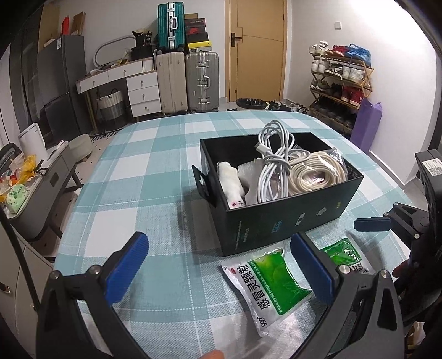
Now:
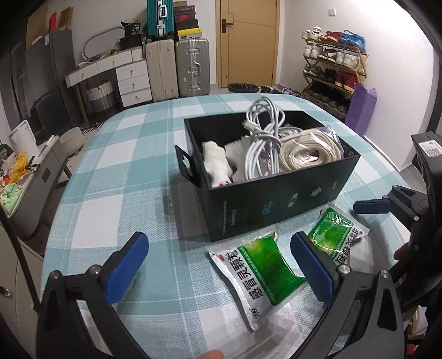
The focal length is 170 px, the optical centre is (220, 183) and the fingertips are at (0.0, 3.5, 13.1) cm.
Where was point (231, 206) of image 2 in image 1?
[244, 225]
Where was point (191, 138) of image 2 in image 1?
[207, 159]
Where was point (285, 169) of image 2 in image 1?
[294, 190]
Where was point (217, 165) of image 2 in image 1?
[230, 185]
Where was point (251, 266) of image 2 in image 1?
[260, 279]
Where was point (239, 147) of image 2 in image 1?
[251, 168]
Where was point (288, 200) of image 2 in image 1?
[296, 220]
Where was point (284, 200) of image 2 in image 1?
[292, 220]
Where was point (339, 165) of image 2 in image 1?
[344, 187]
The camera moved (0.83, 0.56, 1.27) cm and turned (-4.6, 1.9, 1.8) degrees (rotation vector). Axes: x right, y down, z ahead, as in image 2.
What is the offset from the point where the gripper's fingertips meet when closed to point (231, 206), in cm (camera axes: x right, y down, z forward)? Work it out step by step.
In image 1: (244, 225)
Lens distortion: small
With the camera's turn undone = (244, 225) rotated by (4.6, -1.9, -1.8) degrees = (239, 210)
Disparity in x = 239 - 231 = 8 px, too small to triangulate
Depth by eye ≈ 12.2 cm
Right of the camera = (x - centre x) × depth / focal length = (231 - 220) × 12.2 / 170 = 0.8 cm
Down from the camera = (y - centre y) × depth / focal length = (206 - 183) × 12.2 / 170 = 1.7 cm
From the fingertips = (right, down, depth) - fingertips = (0.8, 1.7, 12.2) - (0.0, 3.5, 13.1) = (0.8, -1.8, -0.9) cm
Would closing now pinch that exact spot? no
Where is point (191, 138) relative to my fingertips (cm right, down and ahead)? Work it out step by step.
In image 1: (207, 159)
Lens distortion: small
With the camera's turn undone = (207, 159) rotated by (4.6, -1.9, -1.8) degrees = (200, 145)
Disparity in x = 200 - 191 = 9 px, too small to triangulate
Depth by eye ≈ 15.2 cm
Right of the camera ≈ -2.7 cm
Down from the camera ≈ -4.2 cm
From the fingertips = (right, down, depth) - fingertips = (-2.7, -4.2, 15.2) - (0.0, 3.5, 13.1) = (-2.7, -7.7, 2.1) cm
Would closing now pinch that exact spot? no
